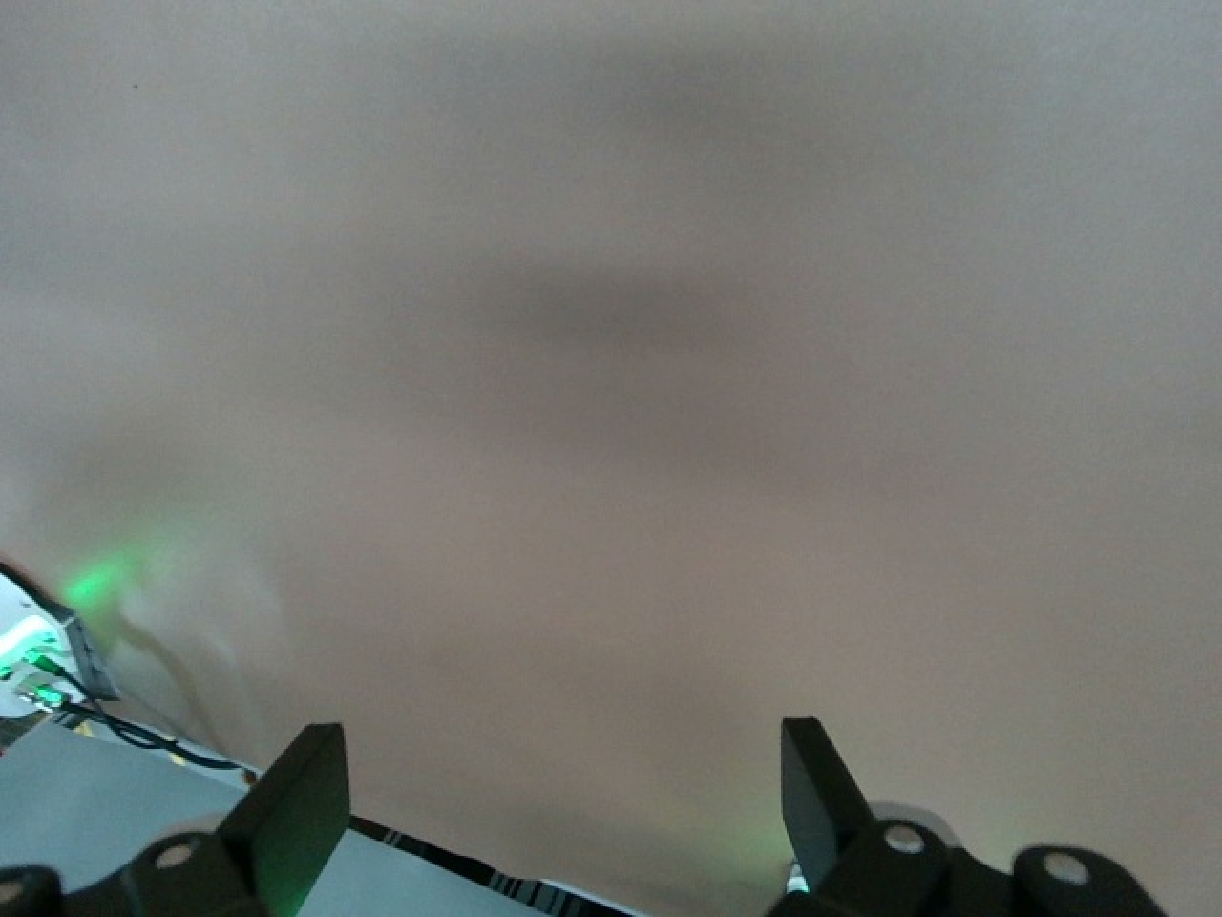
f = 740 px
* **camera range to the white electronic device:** 89.1 centimeters
